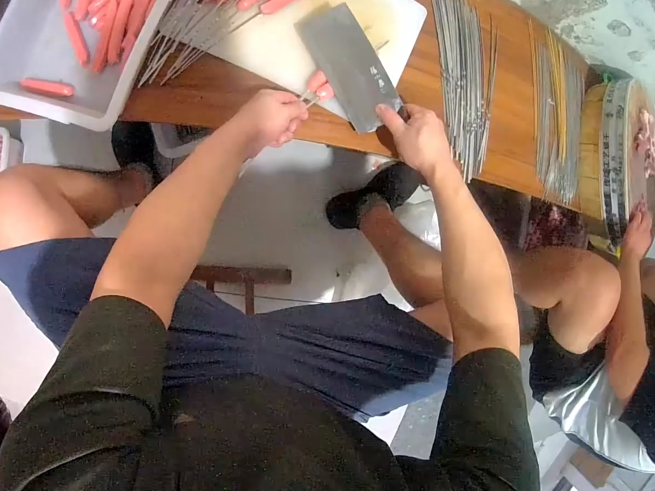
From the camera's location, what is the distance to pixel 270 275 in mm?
820

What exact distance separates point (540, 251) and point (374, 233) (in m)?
0.566

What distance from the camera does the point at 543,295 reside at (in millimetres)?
645

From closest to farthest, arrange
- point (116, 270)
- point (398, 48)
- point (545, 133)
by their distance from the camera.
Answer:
point (116, 270) < point (398, 48) < point (545, 133)

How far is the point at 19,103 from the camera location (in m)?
0.291

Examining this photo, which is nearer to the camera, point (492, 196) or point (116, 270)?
point (116, 270)

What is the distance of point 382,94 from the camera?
1.461ft

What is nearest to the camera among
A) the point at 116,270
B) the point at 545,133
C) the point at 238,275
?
the point at 116,270

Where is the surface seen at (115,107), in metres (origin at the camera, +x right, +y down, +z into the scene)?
(-0.254, -0.172, 0.329)

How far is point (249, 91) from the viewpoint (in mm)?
453

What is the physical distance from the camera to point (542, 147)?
1.964ft

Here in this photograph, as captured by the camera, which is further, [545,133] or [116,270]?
[545,133]

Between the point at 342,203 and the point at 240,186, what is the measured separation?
250 millimetres

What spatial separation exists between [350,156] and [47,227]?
26.80 inches

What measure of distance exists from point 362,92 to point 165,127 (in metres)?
0.390

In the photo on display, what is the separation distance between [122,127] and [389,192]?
2.089ft

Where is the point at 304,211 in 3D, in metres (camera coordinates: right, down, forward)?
(-0.055, -0.084, 0.820)

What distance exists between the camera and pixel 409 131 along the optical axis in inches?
16.82

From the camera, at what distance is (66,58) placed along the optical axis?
348 millimetres

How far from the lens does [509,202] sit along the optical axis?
851 mm

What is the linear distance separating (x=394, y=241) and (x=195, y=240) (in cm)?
41.8

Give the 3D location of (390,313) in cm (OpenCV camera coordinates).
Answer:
(9.9, 10.6, 51.4)

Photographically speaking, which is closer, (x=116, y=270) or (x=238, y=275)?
(x=116, y=270)
